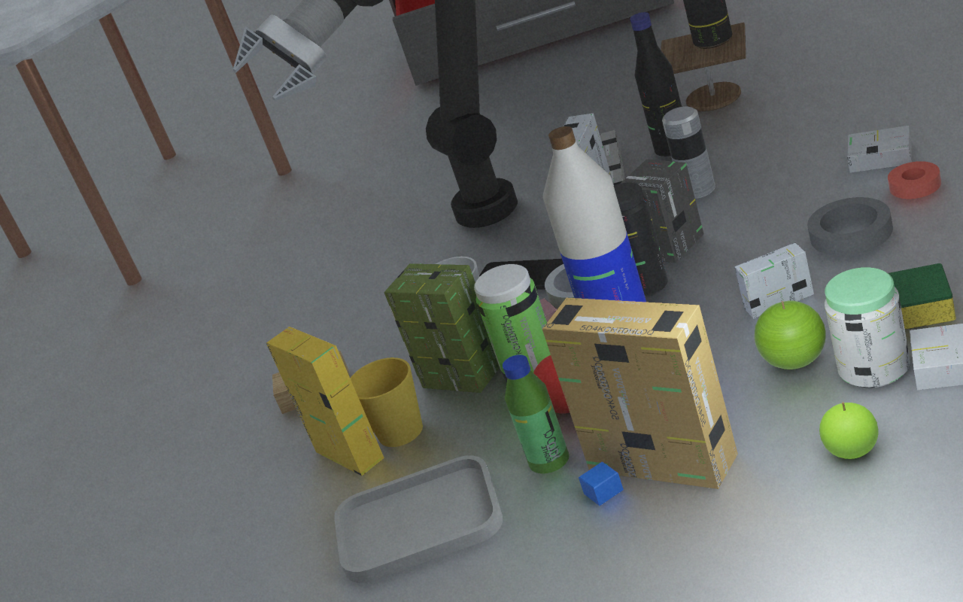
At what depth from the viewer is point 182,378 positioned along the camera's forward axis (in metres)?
2.09

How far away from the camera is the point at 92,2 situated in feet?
7.45

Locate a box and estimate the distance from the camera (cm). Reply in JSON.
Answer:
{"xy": [669, 205], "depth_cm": 190.9}

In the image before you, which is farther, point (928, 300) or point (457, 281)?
point (457, 281)

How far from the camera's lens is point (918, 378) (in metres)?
1.55

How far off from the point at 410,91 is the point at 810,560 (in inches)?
64.27

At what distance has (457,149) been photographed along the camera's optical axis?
212.9 centimetres

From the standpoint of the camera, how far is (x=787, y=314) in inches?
63.96

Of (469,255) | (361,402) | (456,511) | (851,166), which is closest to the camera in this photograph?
(456,511)

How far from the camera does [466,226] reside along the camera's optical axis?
7.273 ft

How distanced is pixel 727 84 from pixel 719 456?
101.2 cm

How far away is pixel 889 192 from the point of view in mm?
1929

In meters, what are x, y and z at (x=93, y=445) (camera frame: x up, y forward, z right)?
(-0.209, 1.999, -0.563)

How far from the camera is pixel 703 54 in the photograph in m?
2.27

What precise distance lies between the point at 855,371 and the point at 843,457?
0.13m

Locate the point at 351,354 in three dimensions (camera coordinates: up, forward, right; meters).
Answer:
(-0.077, 1.997, -0.188)

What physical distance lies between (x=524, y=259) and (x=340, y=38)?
4.314 ft
